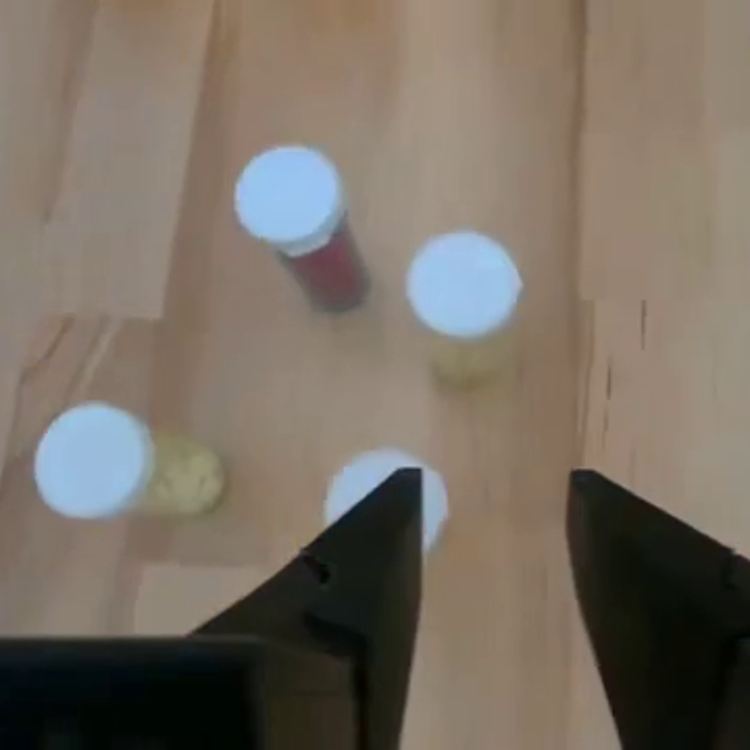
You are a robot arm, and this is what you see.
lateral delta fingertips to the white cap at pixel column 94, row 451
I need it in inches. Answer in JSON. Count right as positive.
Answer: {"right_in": -3.6}
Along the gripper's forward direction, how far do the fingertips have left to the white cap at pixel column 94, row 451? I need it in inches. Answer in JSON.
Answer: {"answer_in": 1.8}
